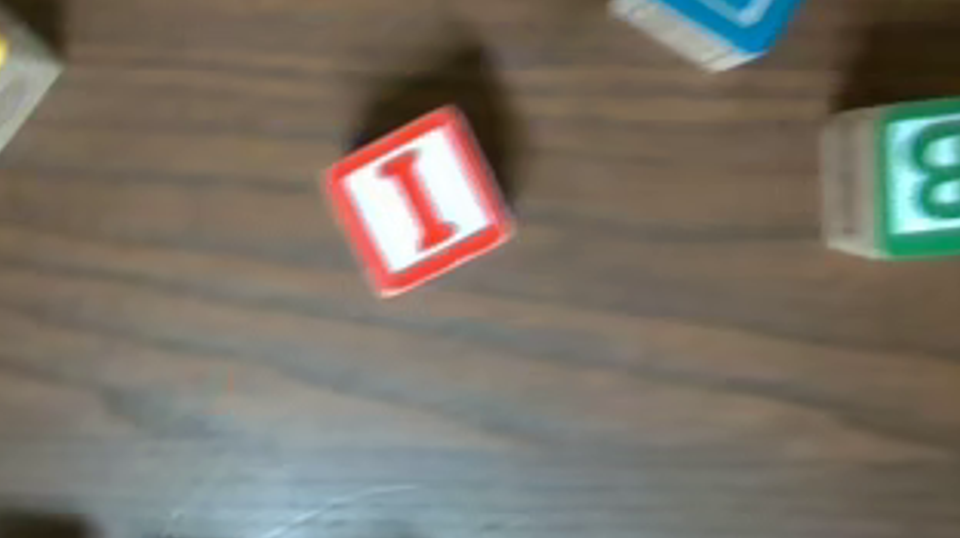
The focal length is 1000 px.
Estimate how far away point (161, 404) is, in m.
0.247
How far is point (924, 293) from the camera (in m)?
0.231
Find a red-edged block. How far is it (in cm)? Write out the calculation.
Position in the image: (413, 192)
Edge pixels: (347, 238), (488, 168)
Span in pixels = √((488 - 347)² + (238 - 168)²) = 157 px
Actual span ≈ 3.2 cm
Distance = focal length × actual span / span in pixels = 1000 × 3.2 / 157 = 20.4 cm
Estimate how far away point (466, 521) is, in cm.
24.9
